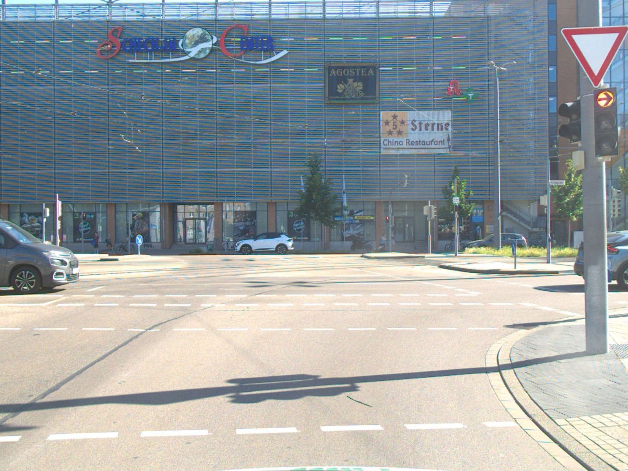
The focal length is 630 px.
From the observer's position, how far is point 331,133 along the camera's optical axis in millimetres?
62487

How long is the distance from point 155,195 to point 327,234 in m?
17.5

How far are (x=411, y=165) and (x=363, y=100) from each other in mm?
7791

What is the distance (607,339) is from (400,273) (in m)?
13.2

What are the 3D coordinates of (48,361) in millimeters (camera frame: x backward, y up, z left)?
(-7337, -1391, 3083)

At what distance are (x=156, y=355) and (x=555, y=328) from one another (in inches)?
249

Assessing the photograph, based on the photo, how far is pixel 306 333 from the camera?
9.80m

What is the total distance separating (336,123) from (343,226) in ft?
32.1

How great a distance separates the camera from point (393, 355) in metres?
8.04

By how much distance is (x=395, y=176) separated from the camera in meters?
62.5

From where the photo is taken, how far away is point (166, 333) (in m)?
9.68

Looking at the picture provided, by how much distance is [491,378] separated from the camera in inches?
274

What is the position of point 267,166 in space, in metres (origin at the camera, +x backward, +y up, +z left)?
(-62.56, 6.52, 4.56)

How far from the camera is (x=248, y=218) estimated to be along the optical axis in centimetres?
6312

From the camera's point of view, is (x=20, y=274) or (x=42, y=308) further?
(x=20, y=274)

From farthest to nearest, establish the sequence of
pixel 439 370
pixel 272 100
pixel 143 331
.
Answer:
pixel 272 100, pixel 143 331, pixel 439 370

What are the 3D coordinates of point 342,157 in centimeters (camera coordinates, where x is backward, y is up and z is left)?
(-6247, 728, -286)

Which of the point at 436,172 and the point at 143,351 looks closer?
the point at 143,351

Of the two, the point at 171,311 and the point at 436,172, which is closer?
the point at 171,311

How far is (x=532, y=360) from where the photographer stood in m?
7.68

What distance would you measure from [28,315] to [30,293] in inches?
173

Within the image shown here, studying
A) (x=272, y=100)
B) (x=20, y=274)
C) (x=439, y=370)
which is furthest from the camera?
(x=272, y=100)

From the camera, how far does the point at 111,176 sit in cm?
6251
